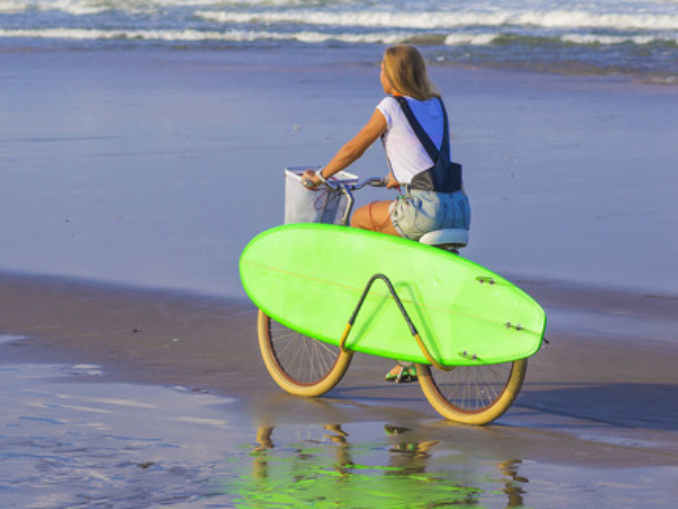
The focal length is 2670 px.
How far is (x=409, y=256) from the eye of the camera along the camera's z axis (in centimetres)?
1185

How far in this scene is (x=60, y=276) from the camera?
16.9 meters

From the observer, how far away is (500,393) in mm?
11880

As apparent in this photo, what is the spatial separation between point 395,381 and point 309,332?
0.53 metres

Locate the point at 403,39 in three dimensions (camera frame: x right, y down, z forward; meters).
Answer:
(1.27, -4.25, 52.93)

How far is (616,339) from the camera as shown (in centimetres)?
1405

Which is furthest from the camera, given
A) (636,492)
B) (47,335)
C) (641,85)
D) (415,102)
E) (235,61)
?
(235,61)

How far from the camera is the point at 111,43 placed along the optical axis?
176ft

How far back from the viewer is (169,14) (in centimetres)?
6631

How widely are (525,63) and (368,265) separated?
105 ft

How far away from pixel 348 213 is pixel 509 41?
127 ft

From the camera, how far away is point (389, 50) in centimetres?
1172

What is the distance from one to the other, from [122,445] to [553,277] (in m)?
6.80

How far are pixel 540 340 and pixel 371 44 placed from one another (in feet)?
135

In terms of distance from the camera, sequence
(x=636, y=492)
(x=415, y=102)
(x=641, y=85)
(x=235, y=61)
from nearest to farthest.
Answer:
(x=636, y=492) < (x=415, y=102) < (x=641, y=85) < (x=235, y=61)

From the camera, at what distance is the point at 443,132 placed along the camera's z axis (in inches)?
466

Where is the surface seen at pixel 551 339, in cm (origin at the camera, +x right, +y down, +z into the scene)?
(112, 44, 1407)

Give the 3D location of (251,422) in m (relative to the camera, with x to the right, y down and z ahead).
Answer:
(-0.37, 0.71, 11.38)

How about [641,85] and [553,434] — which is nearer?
[553,434]

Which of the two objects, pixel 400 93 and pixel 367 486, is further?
pixel 400 93

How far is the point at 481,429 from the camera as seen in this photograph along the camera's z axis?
36.6 feet

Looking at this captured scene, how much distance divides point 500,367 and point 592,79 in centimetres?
2730

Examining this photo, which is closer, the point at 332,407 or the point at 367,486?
the point at 367,486
